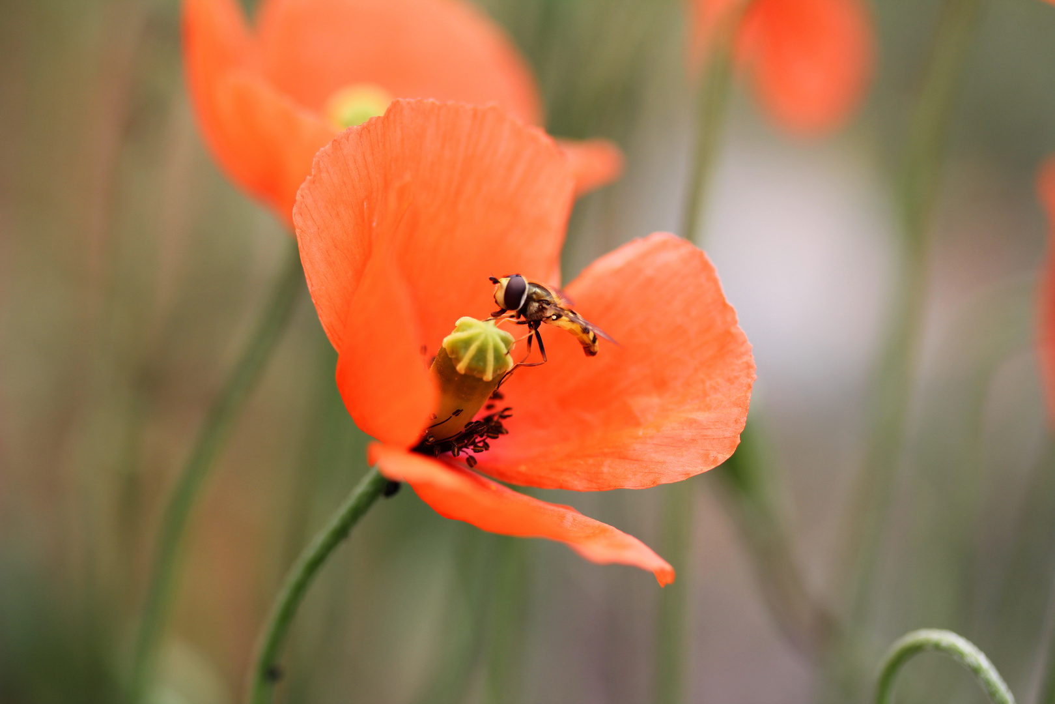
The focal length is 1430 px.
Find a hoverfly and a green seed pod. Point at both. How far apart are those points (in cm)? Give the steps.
Hoverfly: at (544, 311), depth ≈ 11.3 cm
Green seed pod: at (467, 374), depth ≈ 11.1 cm
Gap across the image ≈ 0.8 cm
Depth gap = 11.3 − 11.1 = 0.2 cm
Distance = √(gap across the image² + depth gap²) = √(0.8² + 0.2²) = 0.8 cm
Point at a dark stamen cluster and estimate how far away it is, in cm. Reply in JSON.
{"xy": [471, 435], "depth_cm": 11.7}
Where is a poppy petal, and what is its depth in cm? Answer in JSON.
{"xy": [513, 511], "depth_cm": 9.3}
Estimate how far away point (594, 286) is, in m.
0.116
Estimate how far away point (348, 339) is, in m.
0.101
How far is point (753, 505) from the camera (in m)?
0.160
